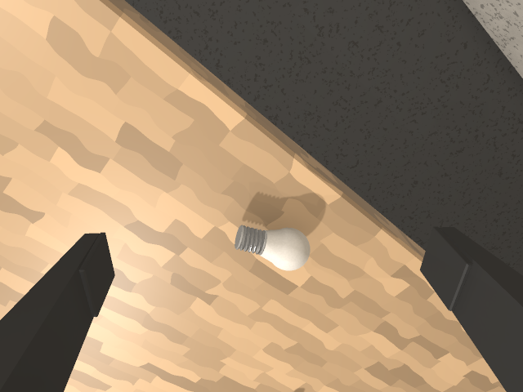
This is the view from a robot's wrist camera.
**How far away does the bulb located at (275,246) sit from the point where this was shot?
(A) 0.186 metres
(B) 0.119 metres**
(A)

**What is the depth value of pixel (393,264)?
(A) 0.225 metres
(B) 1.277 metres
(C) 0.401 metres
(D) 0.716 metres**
(A)

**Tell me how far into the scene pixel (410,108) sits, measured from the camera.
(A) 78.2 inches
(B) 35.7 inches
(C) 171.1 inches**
(B)

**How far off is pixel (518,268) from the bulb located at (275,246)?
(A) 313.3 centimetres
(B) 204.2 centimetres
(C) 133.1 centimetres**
(C)

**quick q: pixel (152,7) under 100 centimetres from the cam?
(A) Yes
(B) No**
(A)

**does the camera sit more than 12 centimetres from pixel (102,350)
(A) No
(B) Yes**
(B)

